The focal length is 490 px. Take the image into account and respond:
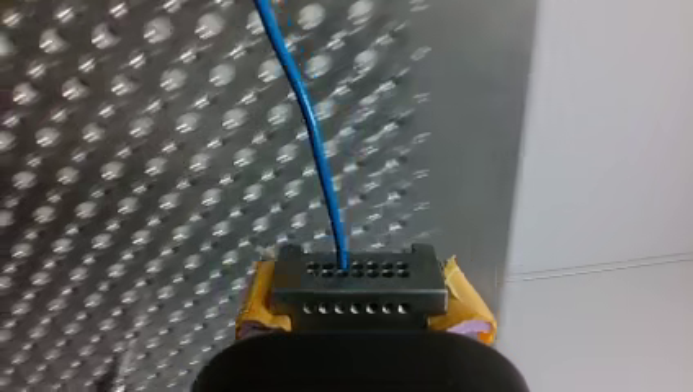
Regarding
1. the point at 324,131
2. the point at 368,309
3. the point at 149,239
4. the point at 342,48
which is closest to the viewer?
the point at 368,309

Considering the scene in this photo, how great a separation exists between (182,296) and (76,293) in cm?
5.5

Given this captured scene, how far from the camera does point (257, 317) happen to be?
11.1 cm

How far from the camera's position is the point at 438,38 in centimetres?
20.3

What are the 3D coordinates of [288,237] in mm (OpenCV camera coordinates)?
(-32, 15, 258)

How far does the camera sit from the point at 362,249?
0.877 ft

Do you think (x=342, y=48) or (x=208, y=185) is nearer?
(x=342, y=48)

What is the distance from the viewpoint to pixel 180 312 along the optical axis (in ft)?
0.930

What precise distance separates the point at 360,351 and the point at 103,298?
23.7 cm

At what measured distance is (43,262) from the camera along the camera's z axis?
25.4 centimetres

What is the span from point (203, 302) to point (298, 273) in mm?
182

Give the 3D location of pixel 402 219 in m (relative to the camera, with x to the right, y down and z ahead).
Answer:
(0.028, 0.005, 0.257)

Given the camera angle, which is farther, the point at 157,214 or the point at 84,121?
the point at 157,214

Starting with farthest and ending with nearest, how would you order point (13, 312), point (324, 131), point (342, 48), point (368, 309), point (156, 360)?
point (156, 360)
point (13, 312)
point (324, 131)
point (342, 48)
point (368, 309)

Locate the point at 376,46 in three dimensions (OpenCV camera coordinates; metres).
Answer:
(0.012, -0.067, 0.203)

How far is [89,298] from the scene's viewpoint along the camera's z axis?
0.271 meters

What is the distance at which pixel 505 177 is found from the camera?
24.7 centimetres

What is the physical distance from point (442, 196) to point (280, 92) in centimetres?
9.7

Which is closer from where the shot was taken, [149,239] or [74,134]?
[74,134]

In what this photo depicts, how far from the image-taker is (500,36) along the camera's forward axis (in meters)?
0.205

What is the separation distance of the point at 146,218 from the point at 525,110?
18.8cm

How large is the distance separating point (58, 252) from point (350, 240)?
0.149 m

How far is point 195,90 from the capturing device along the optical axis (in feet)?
0.681
